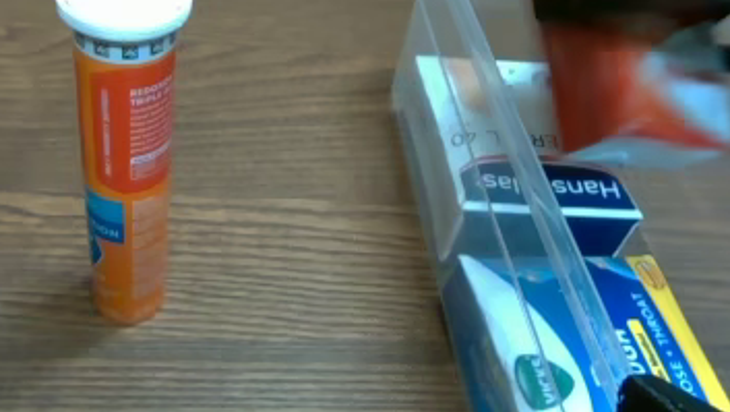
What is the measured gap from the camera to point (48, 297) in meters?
0.25

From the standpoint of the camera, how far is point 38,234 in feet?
0.86

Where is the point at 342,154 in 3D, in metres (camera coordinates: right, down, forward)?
(-0.012, -0.026, 0.339)

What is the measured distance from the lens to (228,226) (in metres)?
0.29

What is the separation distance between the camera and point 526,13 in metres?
0.36

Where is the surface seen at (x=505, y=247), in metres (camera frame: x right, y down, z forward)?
(0.053, 0.015, 0.267)

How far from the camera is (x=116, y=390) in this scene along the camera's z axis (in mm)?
231

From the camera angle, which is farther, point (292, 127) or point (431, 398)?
point (292, 127)

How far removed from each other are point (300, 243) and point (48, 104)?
145 mm

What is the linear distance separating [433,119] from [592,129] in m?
0.10

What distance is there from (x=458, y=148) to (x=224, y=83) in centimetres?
14.0

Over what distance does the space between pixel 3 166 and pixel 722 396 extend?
0.30 metres

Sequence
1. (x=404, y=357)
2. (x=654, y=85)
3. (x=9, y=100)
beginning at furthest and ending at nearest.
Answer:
1. (x=9, y=100)
2. (x=404, y=357)
3. (x=654, y=85)

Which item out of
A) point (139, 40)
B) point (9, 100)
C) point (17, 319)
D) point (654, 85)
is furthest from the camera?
point (9, 100)

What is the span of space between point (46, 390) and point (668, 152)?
222mm

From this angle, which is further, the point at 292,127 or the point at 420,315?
the point at 292,127

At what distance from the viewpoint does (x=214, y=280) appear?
0.887 ft

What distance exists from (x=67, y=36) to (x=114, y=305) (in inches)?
7.40

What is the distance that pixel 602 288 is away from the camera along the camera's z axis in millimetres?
268

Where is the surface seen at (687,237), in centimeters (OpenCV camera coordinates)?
(16.0, 1.5, 35.6)

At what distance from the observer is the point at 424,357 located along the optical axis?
0.27m

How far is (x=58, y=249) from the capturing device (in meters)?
0.26
